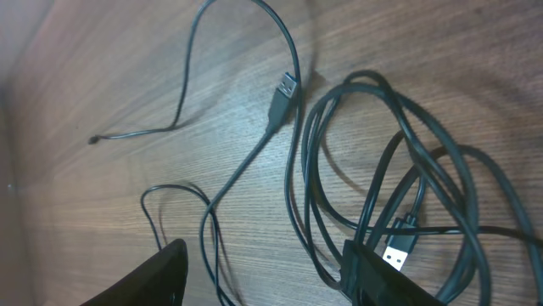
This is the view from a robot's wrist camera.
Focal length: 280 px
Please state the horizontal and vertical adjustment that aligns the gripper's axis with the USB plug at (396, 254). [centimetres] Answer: Shift 7.4cm right and 4.8cm down.
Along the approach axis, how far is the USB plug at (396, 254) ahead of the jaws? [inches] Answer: Close to 1.9in.
